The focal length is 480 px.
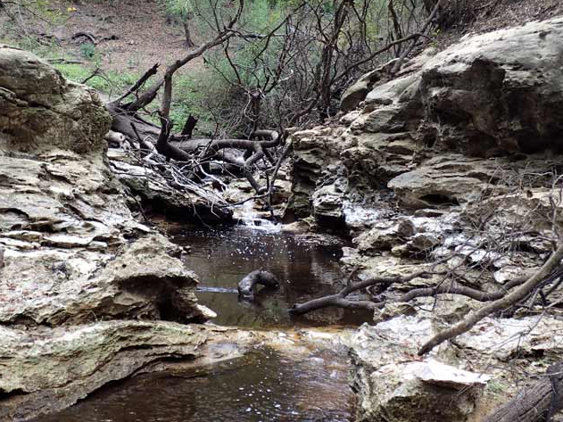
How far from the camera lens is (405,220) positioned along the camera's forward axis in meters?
7.57

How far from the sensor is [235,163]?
1374 cm

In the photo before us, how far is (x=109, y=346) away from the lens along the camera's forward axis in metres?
4.09

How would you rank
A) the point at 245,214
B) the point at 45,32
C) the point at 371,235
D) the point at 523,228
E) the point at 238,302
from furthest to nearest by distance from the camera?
the point at 45,32
the point at 245,214
the point at 371,235
the point at 238,302
the point at 523,228

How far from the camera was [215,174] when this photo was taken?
49.2ft

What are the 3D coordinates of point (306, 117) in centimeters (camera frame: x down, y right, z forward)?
(-282, 75, 1457)

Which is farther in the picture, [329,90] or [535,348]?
[329,90]

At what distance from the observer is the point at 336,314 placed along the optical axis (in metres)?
6.59

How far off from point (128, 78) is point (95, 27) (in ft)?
28.3

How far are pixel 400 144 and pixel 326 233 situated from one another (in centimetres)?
307

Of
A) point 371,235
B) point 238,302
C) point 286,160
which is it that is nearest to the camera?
point 238,302

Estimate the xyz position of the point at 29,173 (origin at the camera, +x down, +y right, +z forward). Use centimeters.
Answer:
(-50, -339, 634)

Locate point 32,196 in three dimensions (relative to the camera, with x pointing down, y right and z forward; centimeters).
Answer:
(-18, -310, 584)

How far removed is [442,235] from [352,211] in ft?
10.0

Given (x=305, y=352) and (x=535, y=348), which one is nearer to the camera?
(x=535, y=348)

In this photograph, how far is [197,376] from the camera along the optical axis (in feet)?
14.1

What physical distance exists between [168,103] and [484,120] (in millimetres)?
8037

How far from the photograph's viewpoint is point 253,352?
4864 mm

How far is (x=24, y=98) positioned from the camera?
7099 millimetres

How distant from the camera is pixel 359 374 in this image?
3717 millimetres

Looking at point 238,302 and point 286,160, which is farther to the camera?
point 286,160

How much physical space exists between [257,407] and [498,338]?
2.05 metres

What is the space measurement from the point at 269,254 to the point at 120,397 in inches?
234
